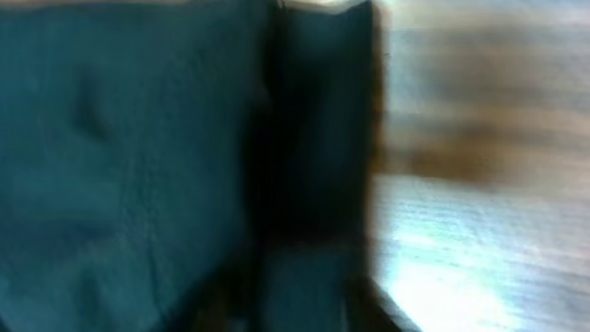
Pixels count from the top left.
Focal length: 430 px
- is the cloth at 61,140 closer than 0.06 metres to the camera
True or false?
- False.
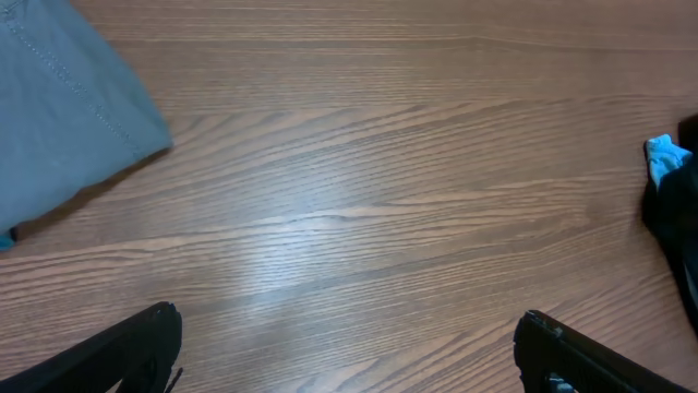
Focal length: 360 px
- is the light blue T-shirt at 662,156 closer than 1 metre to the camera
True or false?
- True.
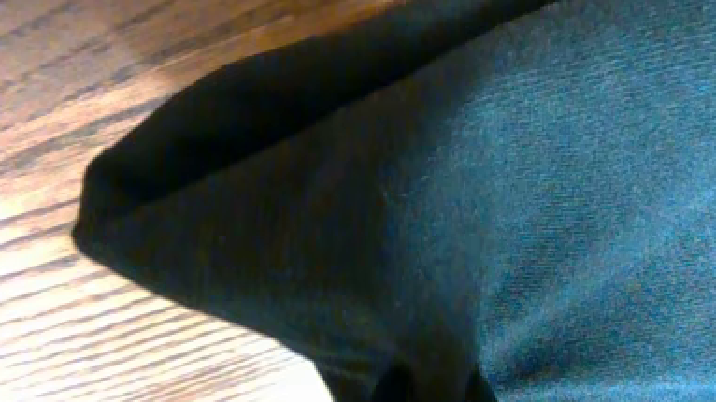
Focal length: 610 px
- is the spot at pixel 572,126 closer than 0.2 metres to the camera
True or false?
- True.
